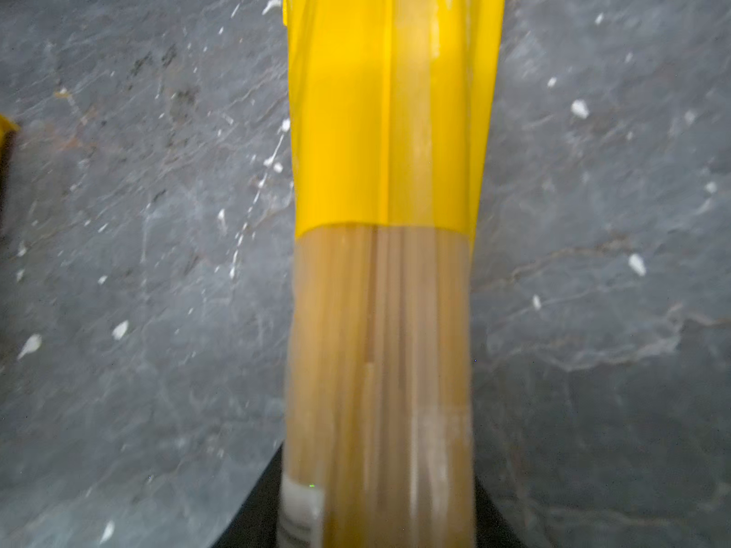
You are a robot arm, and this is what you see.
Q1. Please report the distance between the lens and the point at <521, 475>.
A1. Looks like 9.1 cm.

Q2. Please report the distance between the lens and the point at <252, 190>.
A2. Looks like 13.9 cm.

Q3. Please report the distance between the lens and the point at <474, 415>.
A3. Looks like 9.8 cm.

